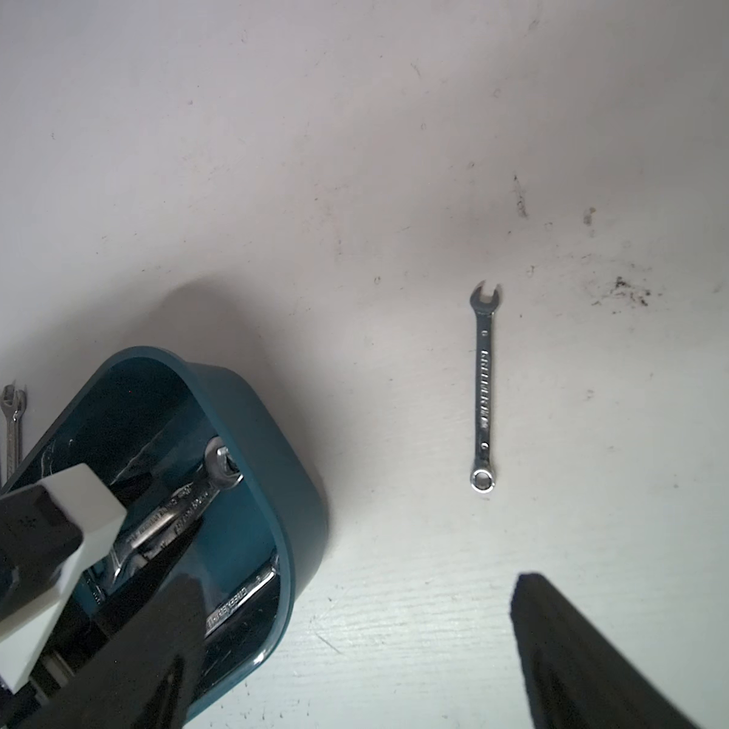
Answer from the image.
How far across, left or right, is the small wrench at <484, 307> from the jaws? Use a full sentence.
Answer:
Relative to the jaws, the side-to-side position of the small wrench at <484, 307> is 2.6 in to the right.
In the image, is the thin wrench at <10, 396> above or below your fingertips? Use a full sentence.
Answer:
The thin wrench at <10, 396> appears above the fingertips in the image.
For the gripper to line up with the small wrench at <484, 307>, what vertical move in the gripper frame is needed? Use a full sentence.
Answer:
Looking through the wrist camera, the vertical separation between the gripper's forward line and the small wrench at <484, 307> is 0.6 in up.
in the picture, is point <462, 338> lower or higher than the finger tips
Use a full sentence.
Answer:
In the picture, point <462, 338> appears higher than the finger tips.
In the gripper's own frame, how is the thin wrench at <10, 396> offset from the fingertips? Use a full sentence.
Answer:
Go 11.9 in to the left, 3.8 in down and 9.4 in forward.
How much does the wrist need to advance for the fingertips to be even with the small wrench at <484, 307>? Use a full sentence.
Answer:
Counting only the direction the gripper points, the small wrench at <484, 307> is ahead of the jaw tips by 5.5 in.
